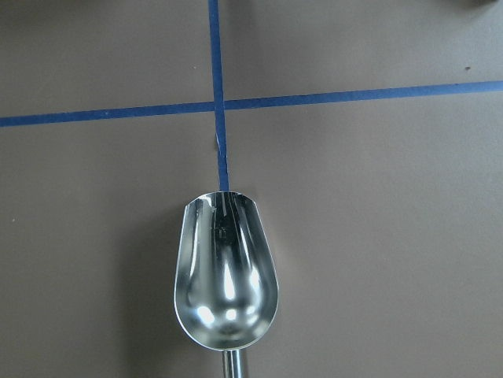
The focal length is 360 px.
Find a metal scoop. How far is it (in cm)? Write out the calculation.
Position in the image: (225, 283)
Edge pixels: (175, 284), (277, 284)
Span in pixels = 277 - 175 = 102 px
Actual span: about 9.5 cm
Distance = focal length * actual span / span in pixels = 360 * 9.5 / 102 = 33.5 cm
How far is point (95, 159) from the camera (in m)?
0.38
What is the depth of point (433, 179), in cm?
37.2
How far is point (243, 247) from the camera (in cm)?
35.3
